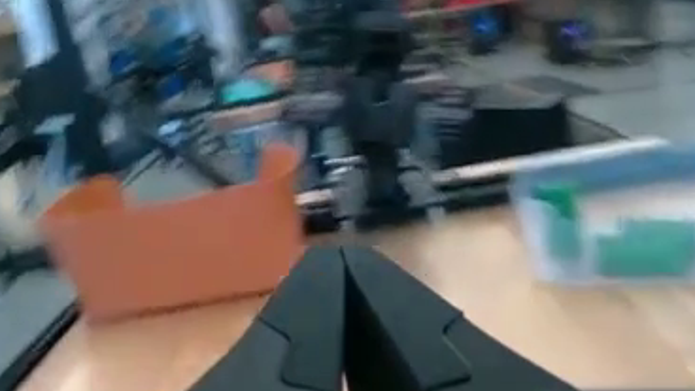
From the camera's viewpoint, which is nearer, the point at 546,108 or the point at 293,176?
the point at 293,176

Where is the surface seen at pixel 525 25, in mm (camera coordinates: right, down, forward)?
(1496, -1448, 5268)

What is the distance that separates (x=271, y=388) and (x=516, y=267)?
0.56 meters

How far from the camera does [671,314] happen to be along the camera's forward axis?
0.48 m

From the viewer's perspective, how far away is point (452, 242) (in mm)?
675

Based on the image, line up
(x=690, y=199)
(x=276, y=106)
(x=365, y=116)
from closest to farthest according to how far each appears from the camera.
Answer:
(x=365, y=116)
(x=690, y=199)
(x=276, y=106)

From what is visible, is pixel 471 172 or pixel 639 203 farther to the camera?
pixel 471 172

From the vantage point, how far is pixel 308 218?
767mm

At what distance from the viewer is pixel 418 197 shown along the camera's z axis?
75.5 cm

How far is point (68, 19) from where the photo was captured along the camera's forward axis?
69.9 cm

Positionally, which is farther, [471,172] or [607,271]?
[471,172]

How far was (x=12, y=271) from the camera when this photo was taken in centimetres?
80.1

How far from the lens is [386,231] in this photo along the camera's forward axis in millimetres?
734

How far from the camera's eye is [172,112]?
6.654ft

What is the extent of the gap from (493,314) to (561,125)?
221.5 centimetres

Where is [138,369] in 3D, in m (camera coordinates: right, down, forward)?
(-0.178, 0.147, 0.511)

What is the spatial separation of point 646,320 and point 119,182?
1.883 ft

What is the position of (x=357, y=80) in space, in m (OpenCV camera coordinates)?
(0.008, -0.112, 0.589)

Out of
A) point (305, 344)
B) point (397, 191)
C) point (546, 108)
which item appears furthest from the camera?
point (546, 108)

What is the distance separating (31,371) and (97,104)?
33.6cm

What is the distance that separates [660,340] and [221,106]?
5.688ft

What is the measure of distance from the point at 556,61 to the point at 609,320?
209.55 inches

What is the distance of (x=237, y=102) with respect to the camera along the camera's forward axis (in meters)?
2.02
